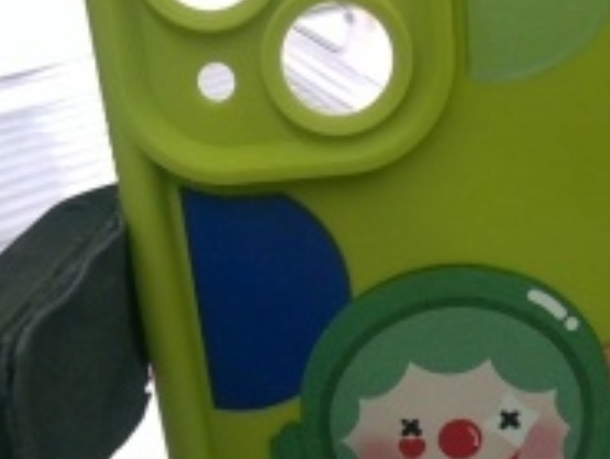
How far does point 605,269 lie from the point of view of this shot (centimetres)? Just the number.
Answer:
8
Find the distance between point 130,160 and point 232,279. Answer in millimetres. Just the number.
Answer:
18
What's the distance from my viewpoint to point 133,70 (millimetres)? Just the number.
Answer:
80
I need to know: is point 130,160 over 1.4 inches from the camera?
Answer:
Yes.
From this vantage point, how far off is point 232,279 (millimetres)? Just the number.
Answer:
85
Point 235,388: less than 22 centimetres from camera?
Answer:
Yes.
